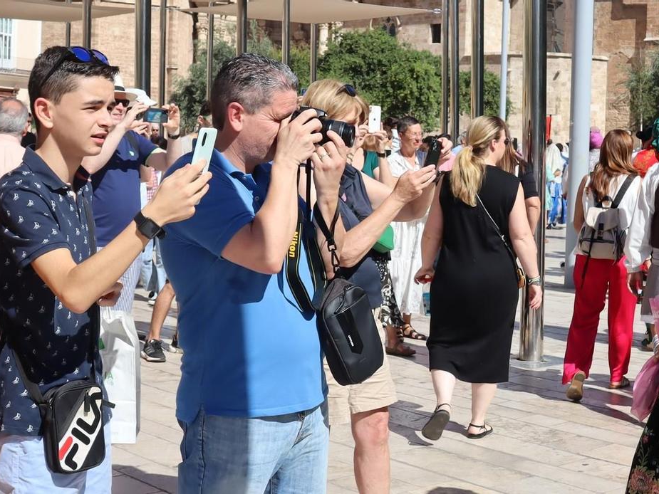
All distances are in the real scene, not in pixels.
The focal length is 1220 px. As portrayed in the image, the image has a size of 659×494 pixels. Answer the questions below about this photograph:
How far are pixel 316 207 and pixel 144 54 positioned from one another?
2.60 metres

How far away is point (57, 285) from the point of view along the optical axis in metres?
2.73

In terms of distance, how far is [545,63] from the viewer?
834 centimetres

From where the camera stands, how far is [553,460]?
5.73m

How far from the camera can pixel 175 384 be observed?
753cm

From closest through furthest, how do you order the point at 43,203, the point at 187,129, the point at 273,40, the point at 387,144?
the point at 43,203 → the point at 387,144 → the point at 187,129 → the point at 273,40

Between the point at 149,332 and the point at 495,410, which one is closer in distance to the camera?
the point at 495,410

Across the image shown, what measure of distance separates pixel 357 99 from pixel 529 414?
8.95ft

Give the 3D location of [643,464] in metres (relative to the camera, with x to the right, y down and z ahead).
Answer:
(1.04, 0.72, 3.95)

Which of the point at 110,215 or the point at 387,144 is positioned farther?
the point at 387,144

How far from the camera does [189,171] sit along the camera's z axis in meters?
2.58

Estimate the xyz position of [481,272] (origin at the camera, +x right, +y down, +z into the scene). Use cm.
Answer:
(75, 13, 599)

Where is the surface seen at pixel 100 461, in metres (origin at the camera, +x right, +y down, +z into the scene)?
(-0.55, 0.51, 2.99)

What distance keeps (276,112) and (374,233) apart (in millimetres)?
495

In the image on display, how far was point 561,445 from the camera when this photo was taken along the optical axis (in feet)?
19.8

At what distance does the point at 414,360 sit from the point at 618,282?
6.01 ft

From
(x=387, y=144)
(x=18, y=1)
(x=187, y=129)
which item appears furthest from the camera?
(x=187, y=129)

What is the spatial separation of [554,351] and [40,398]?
6598 millimetres

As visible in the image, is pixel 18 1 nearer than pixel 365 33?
Yes

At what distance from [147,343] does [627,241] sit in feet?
10.9

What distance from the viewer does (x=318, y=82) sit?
4.79 metres

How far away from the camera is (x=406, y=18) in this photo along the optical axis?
5837 cm

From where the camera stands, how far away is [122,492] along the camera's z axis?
5142mm
